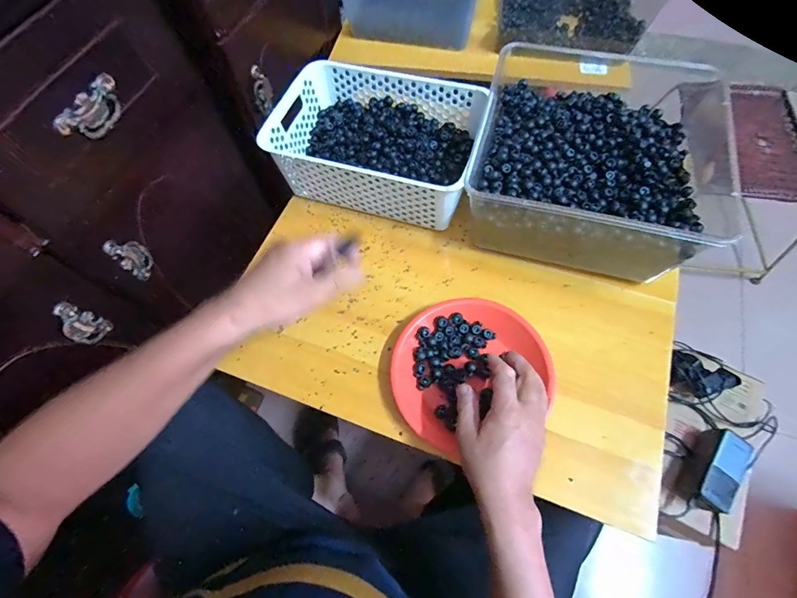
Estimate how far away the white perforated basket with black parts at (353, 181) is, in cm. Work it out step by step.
Edges: (261, 125), (466, 176)
Actual span ≈ 33.0 cm
Apparent span = sqrt((466 - 261)^2 + (176 - 125)^2) = 211 px
Focal length ≈ 390 px
Distance = focal length * actual span / apparent span = 390 * 33.0 / 211 = 61.0 cm
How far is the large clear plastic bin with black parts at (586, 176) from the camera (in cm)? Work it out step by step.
Edges: (466, 183), (738, 183)
Actual span ≈ 38.2 cm
Apparent span = 738 - 466 = 272 px
Distance = focal length * actual span / apparent span = 390 * 38.2 / 272 = 54.8 cm
